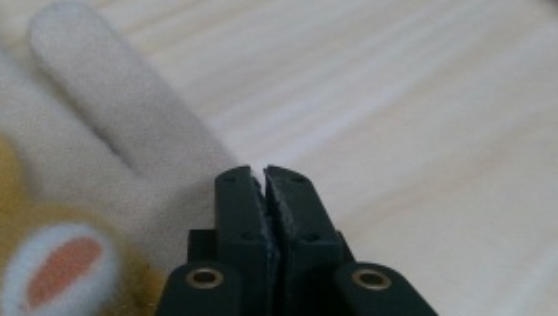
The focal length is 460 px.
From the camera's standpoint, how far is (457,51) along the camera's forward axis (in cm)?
16.3

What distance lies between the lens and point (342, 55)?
153mm

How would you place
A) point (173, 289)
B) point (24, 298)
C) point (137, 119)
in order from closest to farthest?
point (173, 289)
point (24, 298)
point (137, 119)

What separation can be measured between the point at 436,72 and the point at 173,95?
0.281 feet

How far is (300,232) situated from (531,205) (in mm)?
92

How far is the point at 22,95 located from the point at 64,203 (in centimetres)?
3.7

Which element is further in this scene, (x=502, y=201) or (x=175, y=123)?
(x=502, y=201)

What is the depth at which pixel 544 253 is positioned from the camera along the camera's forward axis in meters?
0.134

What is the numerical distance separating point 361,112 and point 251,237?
7.7cm

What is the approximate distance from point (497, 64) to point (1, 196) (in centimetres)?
15.5

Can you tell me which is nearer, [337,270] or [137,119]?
[337,270]

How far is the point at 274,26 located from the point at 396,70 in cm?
4.2

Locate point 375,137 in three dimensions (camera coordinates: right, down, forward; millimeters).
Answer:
(28, -6, 141)

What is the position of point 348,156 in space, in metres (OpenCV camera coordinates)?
(0.020, 0.000, 0.136)

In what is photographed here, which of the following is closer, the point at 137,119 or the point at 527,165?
the point at 137,119

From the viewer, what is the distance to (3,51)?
0.418ft

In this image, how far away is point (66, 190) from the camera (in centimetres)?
9.4

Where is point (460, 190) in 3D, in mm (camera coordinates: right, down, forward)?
(51, 10, 138)

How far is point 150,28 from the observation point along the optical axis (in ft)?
0.472

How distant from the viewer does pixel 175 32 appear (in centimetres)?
14.5

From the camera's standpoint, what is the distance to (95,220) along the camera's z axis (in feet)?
0.295

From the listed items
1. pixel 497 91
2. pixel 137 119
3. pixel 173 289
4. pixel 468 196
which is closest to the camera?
pixel 173 289

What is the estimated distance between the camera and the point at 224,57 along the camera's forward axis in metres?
0.144
